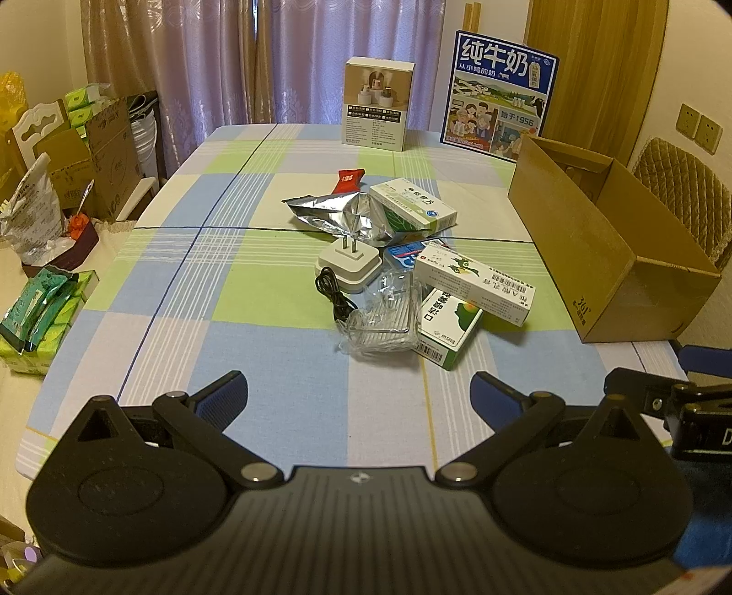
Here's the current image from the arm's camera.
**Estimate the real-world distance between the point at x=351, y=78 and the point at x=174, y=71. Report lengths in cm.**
Approximately 124.9 cm

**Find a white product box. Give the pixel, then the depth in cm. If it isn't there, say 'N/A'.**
x=378, y=103, 60.7 cm

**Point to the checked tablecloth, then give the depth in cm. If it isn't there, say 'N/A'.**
x=220, y=293, 36.6 cm

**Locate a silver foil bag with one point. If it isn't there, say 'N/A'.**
x=341, y=215

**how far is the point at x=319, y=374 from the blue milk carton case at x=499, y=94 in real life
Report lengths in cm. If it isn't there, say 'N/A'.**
Approximately 67.4 cm

